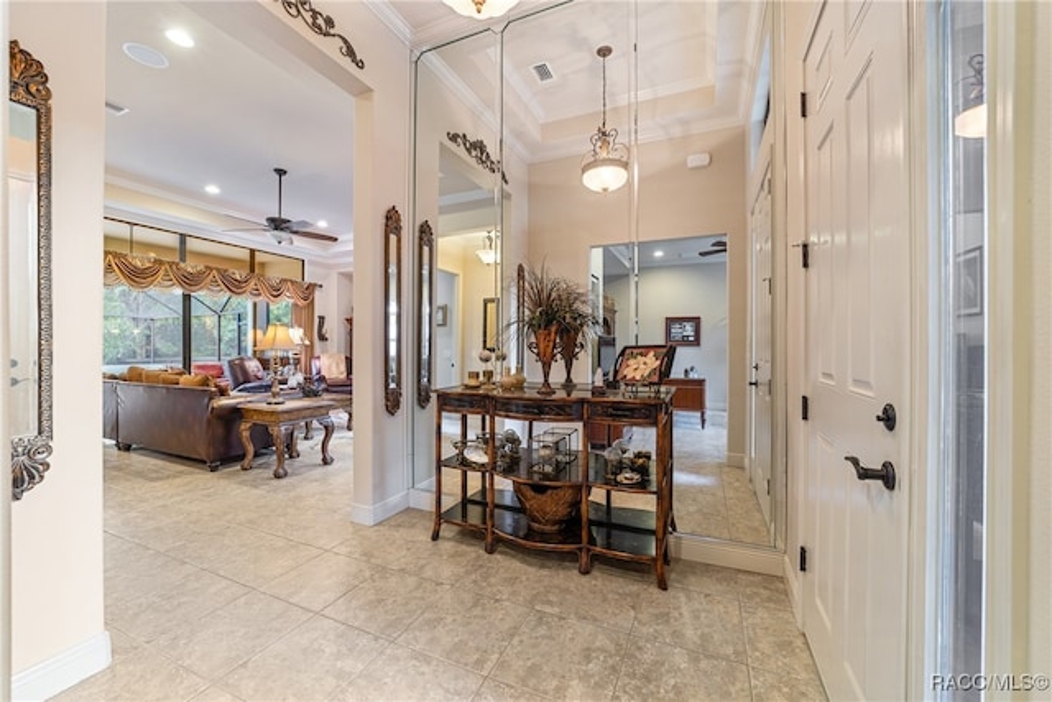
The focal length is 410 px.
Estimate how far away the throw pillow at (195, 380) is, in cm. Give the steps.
Edge pixels: (179, 380), (213, 381)
True size ≈ 36.1 cm
Size in pixels = √((213 - 179)² + (381 - 380)²) = 34 px
Depth = focal length · true size / size in pixels = 410 · 36.1 / 34 = 435.3 cm
